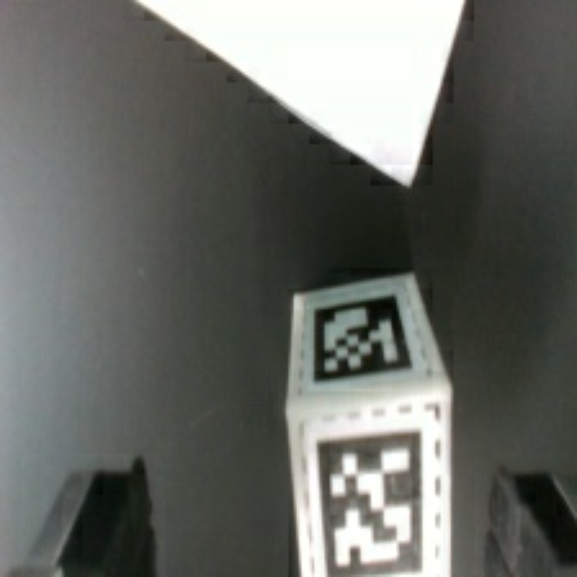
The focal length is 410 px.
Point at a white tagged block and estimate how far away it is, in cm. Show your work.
Location: (369, 426)
Endpoints: (289, 425), (449, 425)
Size in the image = 449 - 289 = 160 px
Real size ~ 3.0 cm
Depth = focal length * real size / size in the image = 410 * 3.0 / 160 = 7.7 cm
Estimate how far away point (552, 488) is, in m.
0.073
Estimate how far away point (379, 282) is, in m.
0.102
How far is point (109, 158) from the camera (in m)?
0.100
